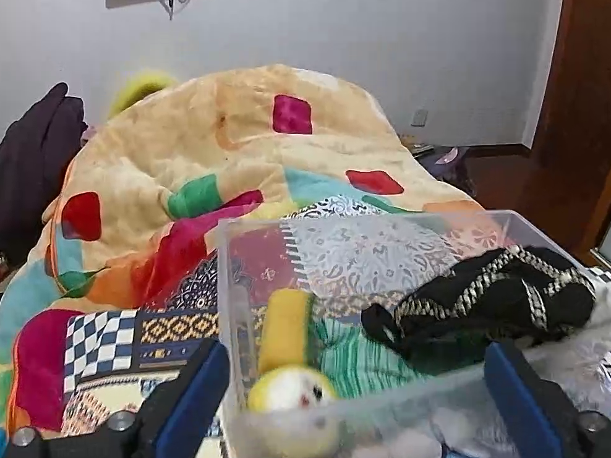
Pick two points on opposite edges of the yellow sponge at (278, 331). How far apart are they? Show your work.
Actual size ≈ 2.9 cm
Endpoints: (261, 331), (309, 332)
Size in pixels = √((309 - 261)² + (332 - 331)²) = 48 px
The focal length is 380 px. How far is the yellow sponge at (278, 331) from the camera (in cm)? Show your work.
Depth = focal length · actual size / size in pixels = 380 · 2.9 / 48 = 23.0 cm
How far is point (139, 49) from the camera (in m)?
1.132
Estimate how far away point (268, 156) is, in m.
0.622
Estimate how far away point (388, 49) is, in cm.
157.4
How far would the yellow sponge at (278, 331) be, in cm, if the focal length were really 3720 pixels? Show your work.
Depth = focal length · actual size / size in pixels = 3720 · 2.9 / 48 = 224.8 cm
